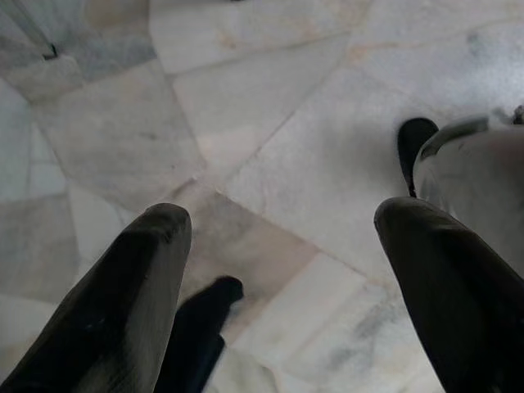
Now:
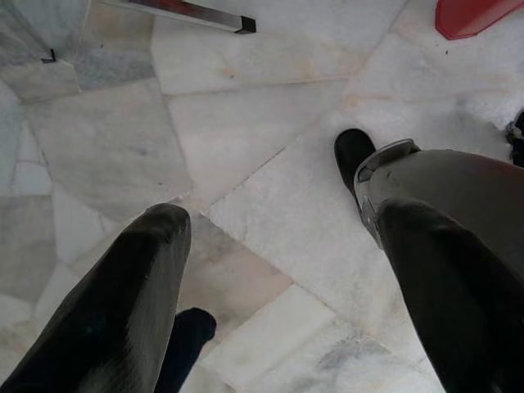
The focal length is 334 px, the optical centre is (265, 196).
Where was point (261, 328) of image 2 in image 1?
[291, 303]
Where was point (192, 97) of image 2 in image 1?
[195, 73]
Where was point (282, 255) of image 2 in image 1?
[304, 224]
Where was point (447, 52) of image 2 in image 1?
out of view
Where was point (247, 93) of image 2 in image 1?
[250, 61]
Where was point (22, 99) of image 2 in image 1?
[29, 100]
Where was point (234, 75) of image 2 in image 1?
[234, 45]
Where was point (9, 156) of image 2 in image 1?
[23, 159]
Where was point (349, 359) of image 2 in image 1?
[385, 324]
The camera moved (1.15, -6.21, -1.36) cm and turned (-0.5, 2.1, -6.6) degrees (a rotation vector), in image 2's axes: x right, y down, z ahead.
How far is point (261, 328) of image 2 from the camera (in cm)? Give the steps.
In image 1: (291, 303)
Lens distortion: small
With the camera's turn undone = (291, 303) rotated by (0.5, -2.1, 6.6) degrees = (266, 301)
Parallax in y = 301 - 328 = -27 px
Pixels from centre = 301 - 196 = 105 px
Depth = (focal length · move down - pixels from centre · move ahead) / parallax = (334 · (-6.21) - 105 · (-1.36)) / (-27) = (-2074.14 - (-142.8)) / (-27) = -1931.34 / (-27) = 71.5 cm
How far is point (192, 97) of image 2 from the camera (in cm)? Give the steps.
In image 1: (195, 73)
Lens distortion: small
With the camera's turn undone = (195, 73) rotated by (0.5, -2.1, 6.6) degrees = (197, 61)
Parallax in y = 61 - 97 = -36 px
Pixels from centre = 61 - 196 = -135 px
Depth = (focal length · move down - pixels from centre · move ahead) / parallax = (334 · (-6.21) - (-135) · (-1.36)) / (-36) = (-2074.14 - 183.6) / (-36) = -2257.74 / (-36) = 62.7 cm
